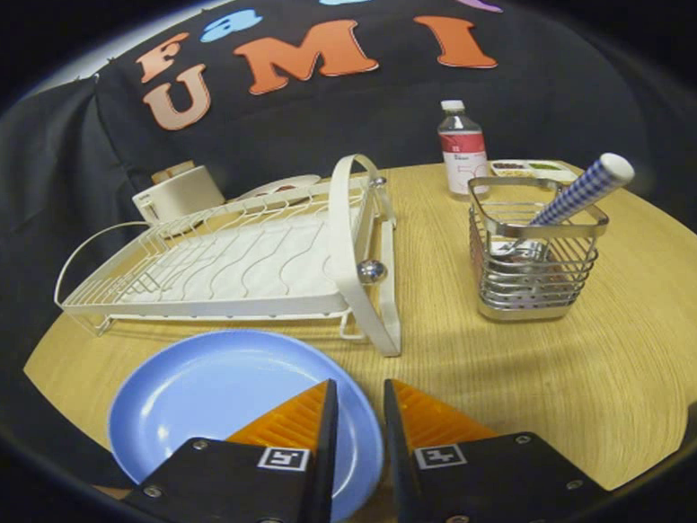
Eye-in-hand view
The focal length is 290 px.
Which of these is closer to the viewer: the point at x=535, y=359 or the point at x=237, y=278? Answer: The point at x=535, y=359.
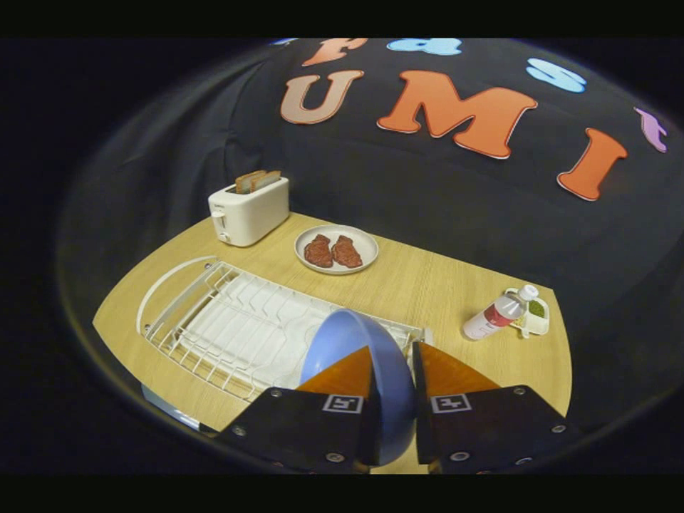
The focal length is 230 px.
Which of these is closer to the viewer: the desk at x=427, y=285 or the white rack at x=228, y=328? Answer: The white rack.
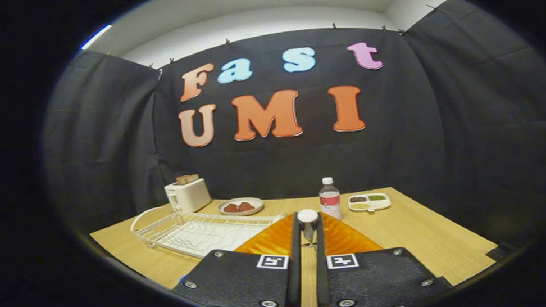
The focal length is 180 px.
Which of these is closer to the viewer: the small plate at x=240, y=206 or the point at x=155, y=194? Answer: The small plate at x=240, y=206.
